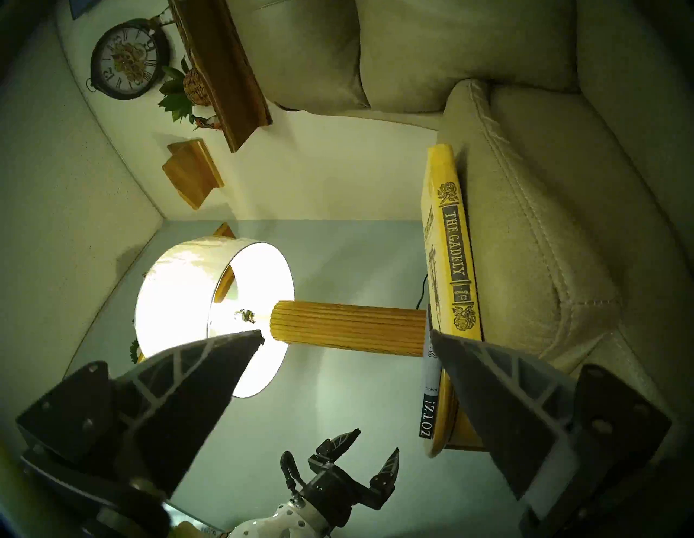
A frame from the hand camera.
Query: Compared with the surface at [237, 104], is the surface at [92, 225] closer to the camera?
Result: No.
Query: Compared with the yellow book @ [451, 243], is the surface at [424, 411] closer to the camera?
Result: No.
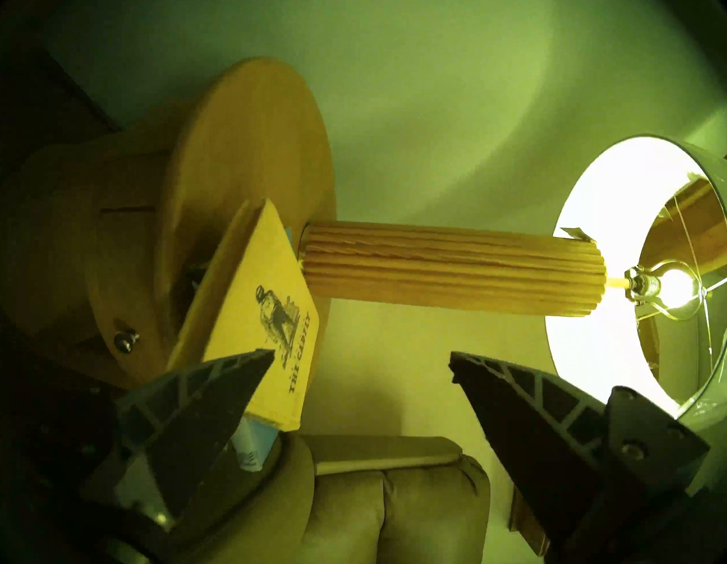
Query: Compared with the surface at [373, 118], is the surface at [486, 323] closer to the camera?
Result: No.
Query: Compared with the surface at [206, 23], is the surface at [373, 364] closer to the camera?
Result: No.
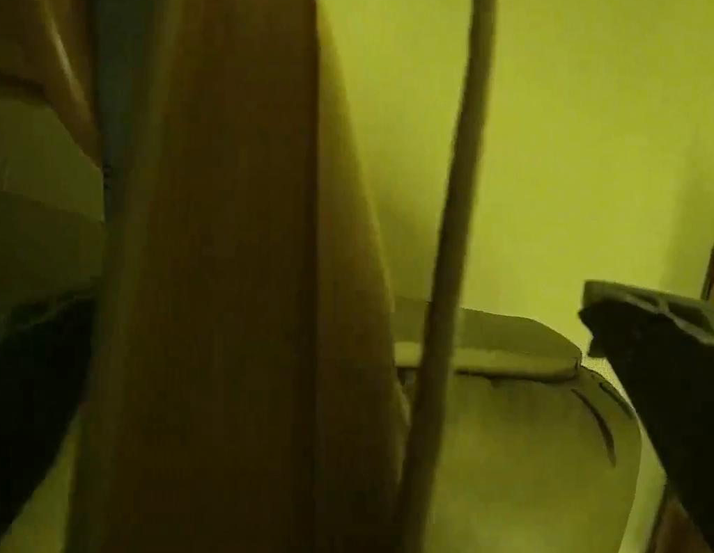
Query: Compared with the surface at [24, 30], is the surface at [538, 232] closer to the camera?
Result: No.
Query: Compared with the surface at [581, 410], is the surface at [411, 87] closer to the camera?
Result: No.
